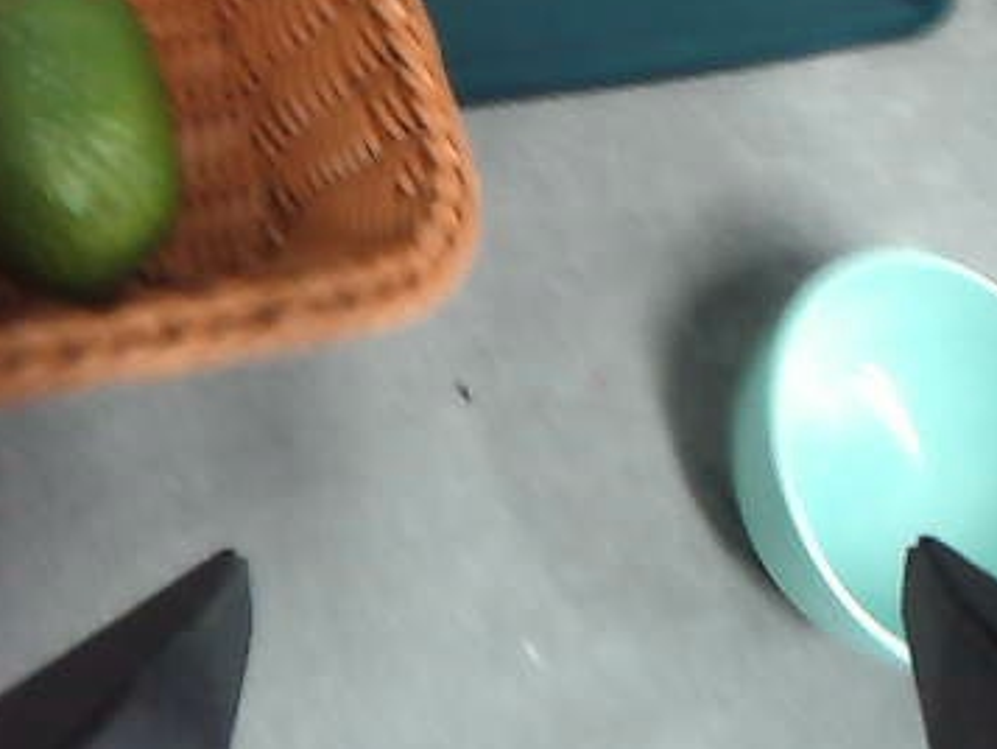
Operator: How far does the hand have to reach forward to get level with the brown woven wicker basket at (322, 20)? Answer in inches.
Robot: 9.0 in in the pointing direction.
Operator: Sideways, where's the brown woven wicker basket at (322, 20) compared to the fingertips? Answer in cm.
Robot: It comes to 6.9 cm left.
